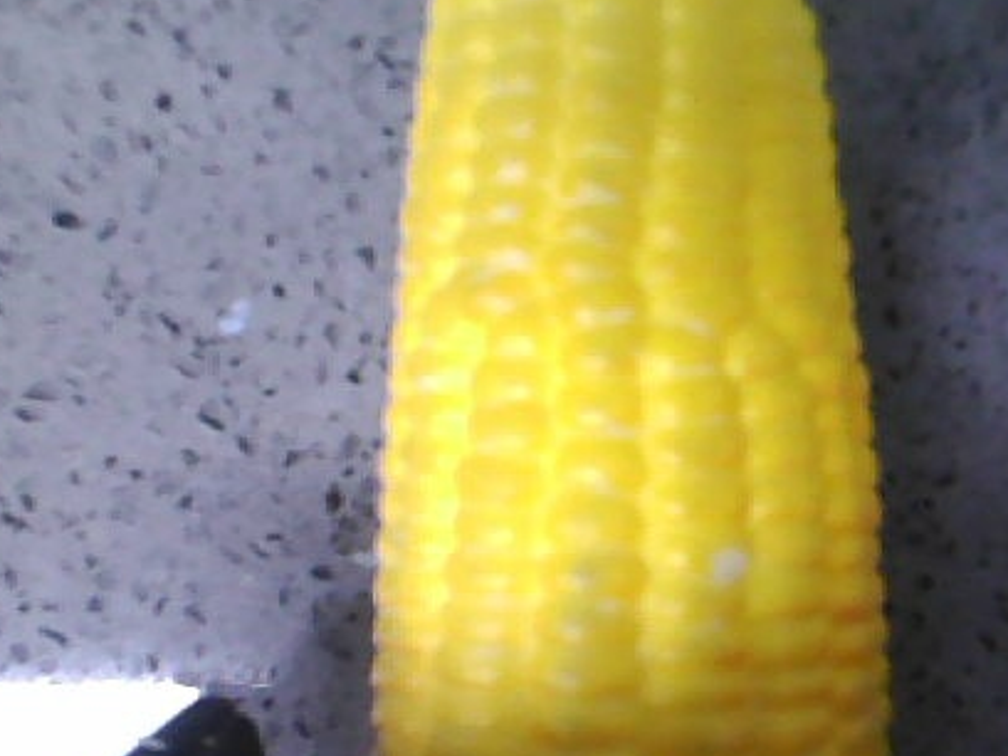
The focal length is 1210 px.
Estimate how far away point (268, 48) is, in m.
0.14
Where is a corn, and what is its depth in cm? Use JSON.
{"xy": [631, 670], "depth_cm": 9.3}
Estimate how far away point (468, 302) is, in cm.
10.0
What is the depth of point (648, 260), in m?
0.10
